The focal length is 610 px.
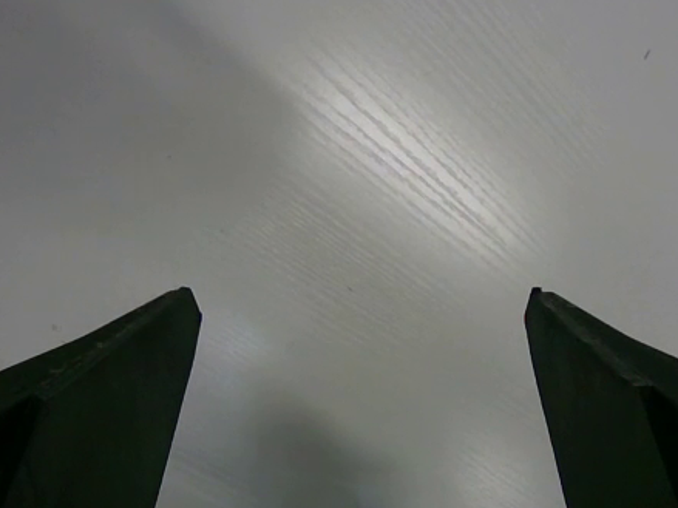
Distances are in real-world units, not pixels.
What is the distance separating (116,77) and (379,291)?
0.512 feet

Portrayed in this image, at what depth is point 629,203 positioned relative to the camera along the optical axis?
32.6cm

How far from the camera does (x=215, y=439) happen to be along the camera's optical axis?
12.73 inches

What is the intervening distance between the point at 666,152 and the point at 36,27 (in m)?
0.311

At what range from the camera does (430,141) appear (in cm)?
28.8

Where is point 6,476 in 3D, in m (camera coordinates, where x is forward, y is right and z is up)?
(0.080, -0.042, -0.028)

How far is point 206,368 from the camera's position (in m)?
0.307

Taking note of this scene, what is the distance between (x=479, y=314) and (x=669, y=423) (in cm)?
25.9

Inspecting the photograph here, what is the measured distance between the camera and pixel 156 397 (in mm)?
128

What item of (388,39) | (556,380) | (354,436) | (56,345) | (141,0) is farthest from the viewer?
(354,436)

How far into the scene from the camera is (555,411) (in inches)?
4.94

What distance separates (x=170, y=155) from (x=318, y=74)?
73mm

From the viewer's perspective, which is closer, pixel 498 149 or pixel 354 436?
pixel 498 149

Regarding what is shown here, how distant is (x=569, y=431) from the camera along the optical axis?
0.380ft

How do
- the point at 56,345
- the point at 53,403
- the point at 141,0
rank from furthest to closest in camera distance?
the point at 56,345 > the point at 141,0 > the point at 53,403

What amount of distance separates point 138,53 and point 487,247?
0.626 feet

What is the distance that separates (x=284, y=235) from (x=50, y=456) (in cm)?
20.4

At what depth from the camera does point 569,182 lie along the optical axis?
0.313 meters

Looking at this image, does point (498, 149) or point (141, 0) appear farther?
point (498, 149)

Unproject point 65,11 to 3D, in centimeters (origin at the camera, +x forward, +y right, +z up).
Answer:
(23.7, -10.5, 9.4)

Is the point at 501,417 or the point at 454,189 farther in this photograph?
the point at 501,417

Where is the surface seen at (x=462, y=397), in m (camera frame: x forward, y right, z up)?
(0.350, 0.072, -0.083)

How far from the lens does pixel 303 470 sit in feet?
1.126
